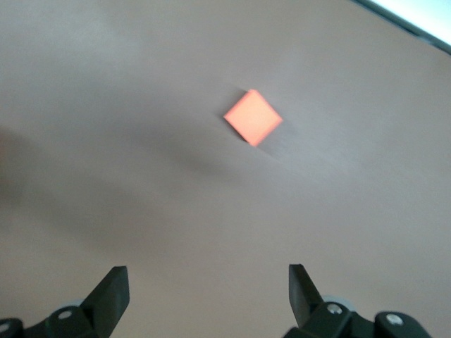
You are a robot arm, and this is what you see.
Please work out how wide the orange block is. Report lengths in inches.
2.6 inches
